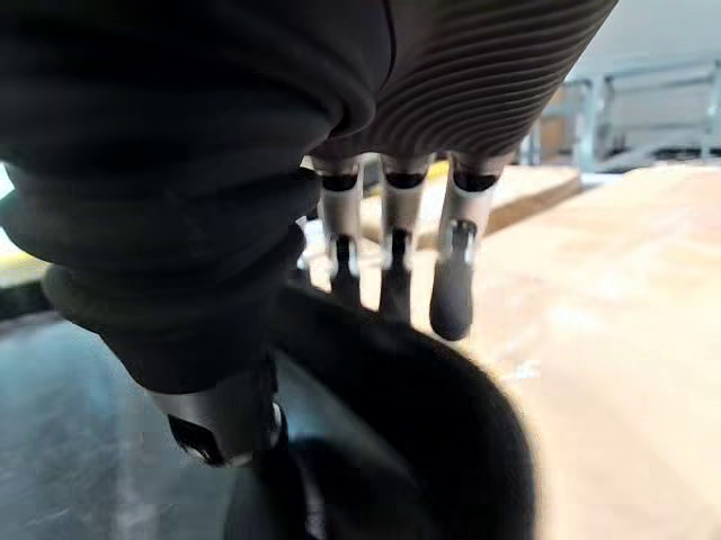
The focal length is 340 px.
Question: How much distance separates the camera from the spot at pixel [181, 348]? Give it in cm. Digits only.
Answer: 6.4

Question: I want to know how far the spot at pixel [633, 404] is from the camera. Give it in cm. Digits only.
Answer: 12.9

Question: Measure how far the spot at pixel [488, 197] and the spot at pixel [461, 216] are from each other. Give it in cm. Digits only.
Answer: 1.1

